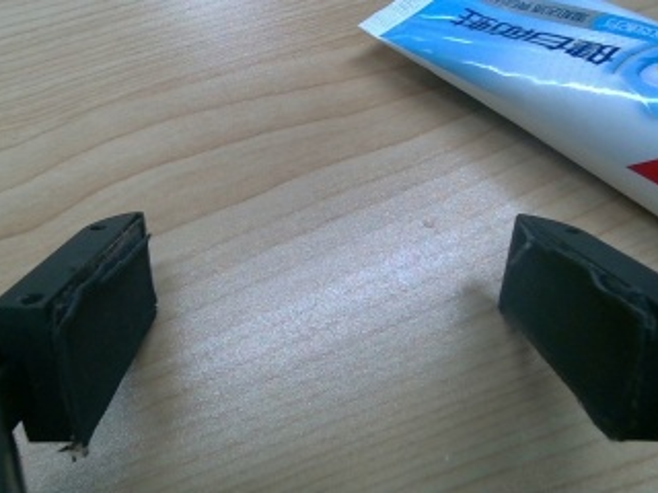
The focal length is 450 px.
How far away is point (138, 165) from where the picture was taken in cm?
11.5

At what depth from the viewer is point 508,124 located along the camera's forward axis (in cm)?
13.0

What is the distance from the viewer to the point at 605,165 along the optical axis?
11.1 cm

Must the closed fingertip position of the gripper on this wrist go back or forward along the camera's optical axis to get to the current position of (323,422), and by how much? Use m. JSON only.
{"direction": "back", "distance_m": 0.019}

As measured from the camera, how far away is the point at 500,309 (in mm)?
105

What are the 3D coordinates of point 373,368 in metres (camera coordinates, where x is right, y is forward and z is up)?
(0.009, 0.098, -0.027)

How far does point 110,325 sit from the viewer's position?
7.3 cm

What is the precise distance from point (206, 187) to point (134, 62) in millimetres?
51

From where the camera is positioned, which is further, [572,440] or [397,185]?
[397,185]

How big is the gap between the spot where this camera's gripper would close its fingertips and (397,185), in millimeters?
24

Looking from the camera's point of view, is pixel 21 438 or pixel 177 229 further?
pixel 177 229

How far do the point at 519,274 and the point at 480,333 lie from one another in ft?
0.07

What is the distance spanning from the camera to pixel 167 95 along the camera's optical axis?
12.6 cm

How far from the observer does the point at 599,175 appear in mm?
115

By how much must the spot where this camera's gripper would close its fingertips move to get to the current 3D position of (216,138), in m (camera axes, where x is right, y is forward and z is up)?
(-0.033, 0.009, 0.032)

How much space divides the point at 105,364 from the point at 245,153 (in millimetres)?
67

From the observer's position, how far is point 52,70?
12.6cm

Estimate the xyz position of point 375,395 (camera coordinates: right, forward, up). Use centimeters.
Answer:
(1.0, 9.6, -3.2)

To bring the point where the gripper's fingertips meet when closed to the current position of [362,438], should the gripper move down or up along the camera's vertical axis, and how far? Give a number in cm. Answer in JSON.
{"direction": "down", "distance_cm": 3.8}

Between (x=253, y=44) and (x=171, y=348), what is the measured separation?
0.10 metres

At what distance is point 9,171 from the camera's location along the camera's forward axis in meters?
0.11

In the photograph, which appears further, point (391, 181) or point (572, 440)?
point (391, 181)

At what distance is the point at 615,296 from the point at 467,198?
2.13 inches

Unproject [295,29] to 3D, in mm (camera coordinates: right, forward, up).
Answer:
(-11, 140, 68)

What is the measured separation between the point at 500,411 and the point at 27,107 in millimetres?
144
